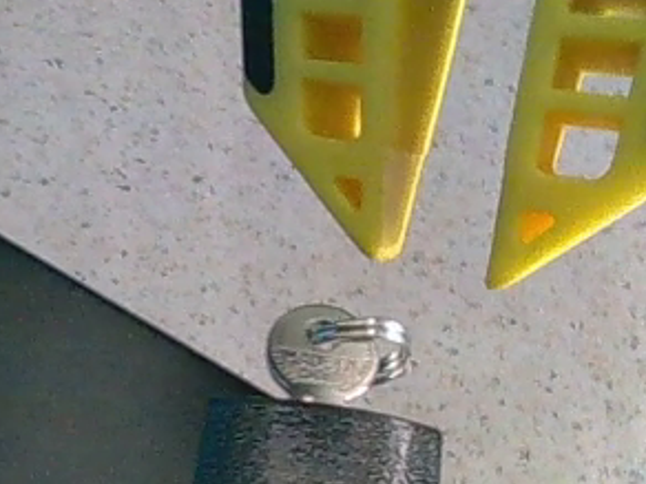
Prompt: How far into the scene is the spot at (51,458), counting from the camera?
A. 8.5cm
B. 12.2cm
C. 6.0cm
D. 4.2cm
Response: B

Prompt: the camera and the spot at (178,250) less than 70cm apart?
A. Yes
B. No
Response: A

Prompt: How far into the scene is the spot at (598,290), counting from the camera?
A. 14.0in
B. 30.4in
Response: A

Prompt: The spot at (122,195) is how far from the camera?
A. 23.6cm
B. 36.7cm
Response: B

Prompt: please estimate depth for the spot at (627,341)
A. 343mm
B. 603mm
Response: A

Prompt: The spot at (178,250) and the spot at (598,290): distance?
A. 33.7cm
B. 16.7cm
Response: B

